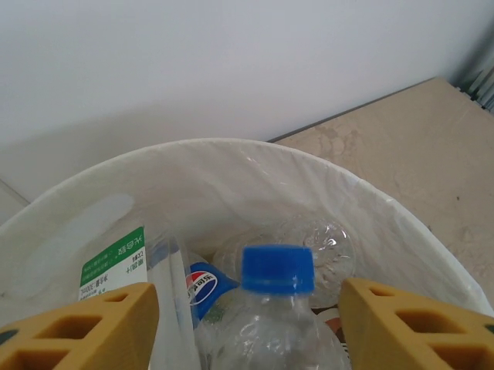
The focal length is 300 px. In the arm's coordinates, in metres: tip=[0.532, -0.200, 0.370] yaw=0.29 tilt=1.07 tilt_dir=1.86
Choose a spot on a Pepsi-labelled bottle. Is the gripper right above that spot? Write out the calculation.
Pepsi-labelled bottle: pixel (202, 284)
Going straight down, the gripper lands at: (243, 368)
Offset right in the image ≈ -0.028 m
Offset up in the image ≈ 0.032 m
Image right, in the arm's axes = (cos(yaw), sin(yaw)) = (cos(0.29), sin(0.29)) = (0.958, 0.286)
Image up, in the arm's axes = (-sin(yaw), cos(yaw)) = (-0.286, 0.958)
Move = offset right * image right + offset up * image up = -0.028 * (0.958, 0.286) + 0.032 * (-0.286, 0.958) = (-0.036, 0.023) m
New position = tip + move = (0.532, -0.200) + (-0.036, 0.023) = (0.496, -0.177) m
Length of the move = sqrt((-0.036)^2 + 0.023^2) = 0.043 m
Lined up (within 0.02 m)? 0.043 >= 0.02, so no
